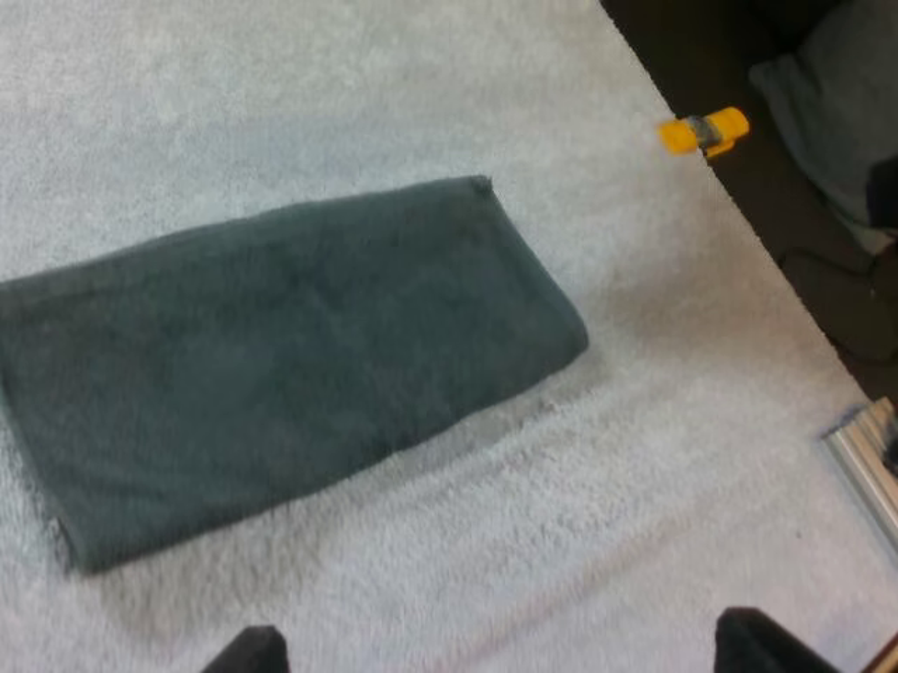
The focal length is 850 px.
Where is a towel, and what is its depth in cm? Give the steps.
Location: (282, 358)
Edge pixels: (241, 220), (337, 479)
Apparent size = sqrt((337 - 241)^2 + (479 - 220)^2) = 276 px
Actual size: about 12.0 cm
Distance = focal length * actual size / apparent size = 850 * 12.0 / 276 = 37.0 cm
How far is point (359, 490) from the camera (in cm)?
35.4
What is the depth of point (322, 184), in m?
0.407
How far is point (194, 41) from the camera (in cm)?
40.6
